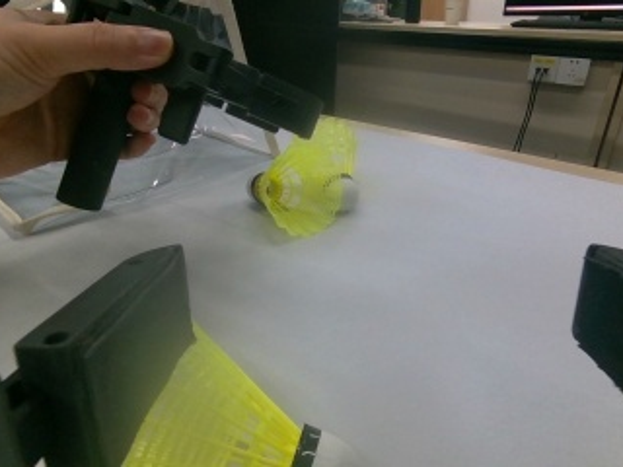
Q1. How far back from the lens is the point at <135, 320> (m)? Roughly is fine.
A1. Around 0.07m.

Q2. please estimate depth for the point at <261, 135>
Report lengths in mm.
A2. The point at <261, 135> sits about 483mm away.

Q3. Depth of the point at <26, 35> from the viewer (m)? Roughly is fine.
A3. About 0.19m.

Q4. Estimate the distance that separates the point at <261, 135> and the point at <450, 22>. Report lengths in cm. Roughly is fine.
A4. roughly 152cm

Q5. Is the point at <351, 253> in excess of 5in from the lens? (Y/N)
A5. Y

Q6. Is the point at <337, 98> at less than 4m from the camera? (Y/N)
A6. Y

